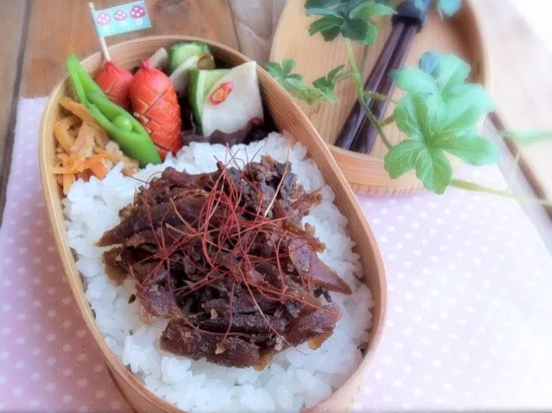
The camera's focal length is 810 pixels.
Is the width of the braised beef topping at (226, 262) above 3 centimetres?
yes
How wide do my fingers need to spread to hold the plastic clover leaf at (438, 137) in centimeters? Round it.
5
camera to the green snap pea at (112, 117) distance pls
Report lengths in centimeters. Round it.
38
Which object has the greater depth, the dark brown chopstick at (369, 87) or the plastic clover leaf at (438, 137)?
dark brown chopstick
